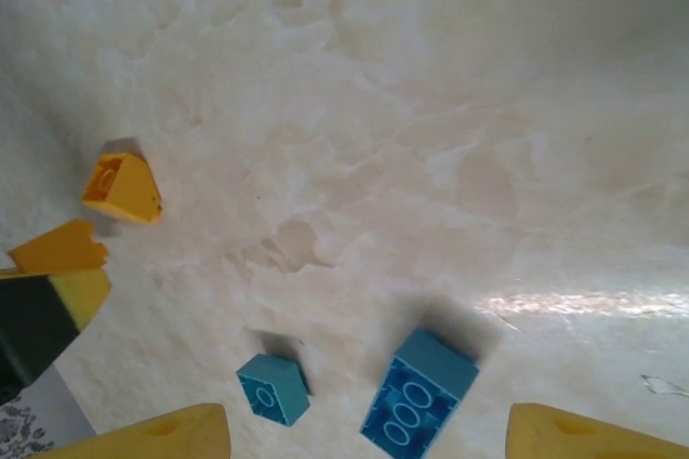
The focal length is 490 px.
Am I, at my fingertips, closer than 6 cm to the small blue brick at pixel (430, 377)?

no

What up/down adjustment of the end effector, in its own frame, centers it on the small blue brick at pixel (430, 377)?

down by 5.8 cm

